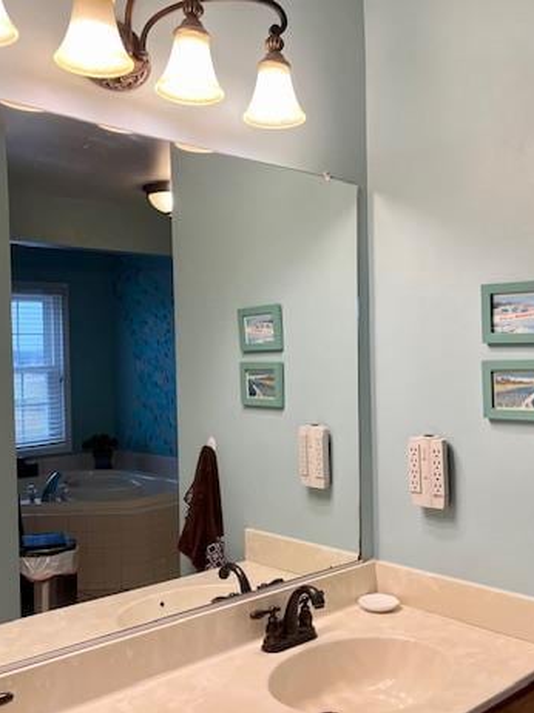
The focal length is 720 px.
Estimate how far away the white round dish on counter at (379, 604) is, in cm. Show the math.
Edge pixels: (357, 601), (400, 604)
Physical size ≈ 11.6 cm
Size in pixels = √((400 − 357)² + (604 − 601)²) = 43 px
Distance from the camera = focal length × physical size ÷ size in pixels = 720 × 11.6 ÷ 43 = 194.2 cm
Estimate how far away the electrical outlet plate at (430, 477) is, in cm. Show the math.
Edge pixels: (427, 435), (428, 509)
Physical size ≈ 19.3 cm
Size in pixels = √((428 − 427)² + (509 − 435)²) = 74 px
Distance from the camera = focal length × physical size ÷ size in pixels = 720 × 19.3 ÷ 74 = 187.8 cm
